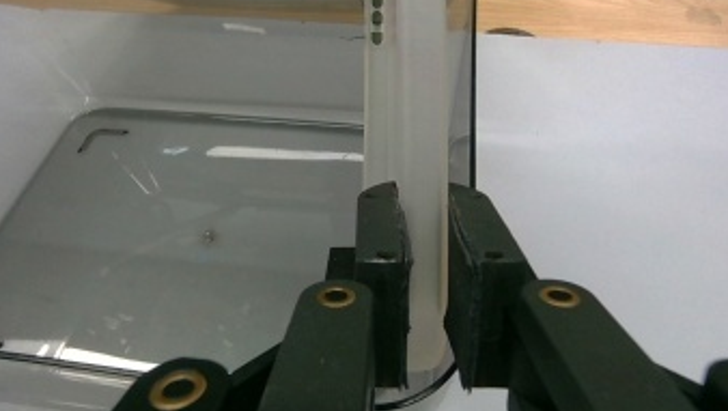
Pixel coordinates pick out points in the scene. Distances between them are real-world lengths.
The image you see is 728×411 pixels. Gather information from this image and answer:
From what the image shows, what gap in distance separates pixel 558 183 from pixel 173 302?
0.644 ft

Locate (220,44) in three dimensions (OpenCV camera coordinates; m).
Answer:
(-0.097, -0.110, 0.318)

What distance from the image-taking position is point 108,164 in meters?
0.263

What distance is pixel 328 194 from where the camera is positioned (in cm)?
24.3

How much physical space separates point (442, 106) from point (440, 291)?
0.115 ft

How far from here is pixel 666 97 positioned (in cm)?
26.9

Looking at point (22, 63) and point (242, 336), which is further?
point (22, 63)

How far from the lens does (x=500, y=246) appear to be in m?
0.079

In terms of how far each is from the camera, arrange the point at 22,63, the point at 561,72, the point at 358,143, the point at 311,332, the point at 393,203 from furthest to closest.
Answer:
the point at 22,63 > the point at 561,72 > the point at 358,143 > the point at 393,203 > the point at 311,332

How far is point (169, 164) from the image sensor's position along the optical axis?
26.0 centimetres

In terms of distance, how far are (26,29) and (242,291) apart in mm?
280

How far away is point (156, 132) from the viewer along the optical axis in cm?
27.5

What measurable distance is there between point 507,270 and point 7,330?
23.0cm

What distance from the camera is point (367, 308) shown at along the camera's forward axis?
6.8cm

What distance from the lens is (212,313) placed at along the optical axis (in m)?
0.210

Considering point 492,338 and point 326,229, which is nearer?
point 492,338

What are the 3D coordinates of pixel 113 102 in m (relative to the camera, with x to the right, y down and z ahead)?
(-0.155, -0.064, 0.291)

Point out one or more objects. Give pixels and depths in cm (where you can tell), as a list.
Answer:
- case (408, 97)
- box (192, 227): 23.7 cm
